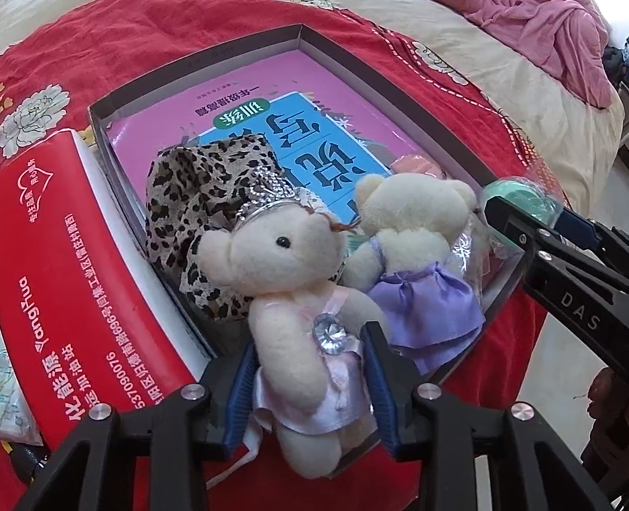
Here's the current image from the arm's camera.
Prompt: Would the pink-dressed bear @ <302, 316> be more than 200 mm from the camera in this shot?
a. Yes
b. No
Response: b

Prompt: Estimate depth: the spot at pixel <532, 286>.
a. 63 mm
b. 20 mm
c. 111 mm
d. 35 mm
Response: c

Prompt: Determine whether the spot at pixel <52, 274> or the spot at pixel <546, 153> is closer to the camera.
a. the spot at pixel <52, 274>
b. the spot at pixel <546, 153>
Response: a

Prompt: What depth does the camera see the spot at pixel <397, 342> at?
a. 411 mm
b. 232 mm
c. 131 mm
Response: c

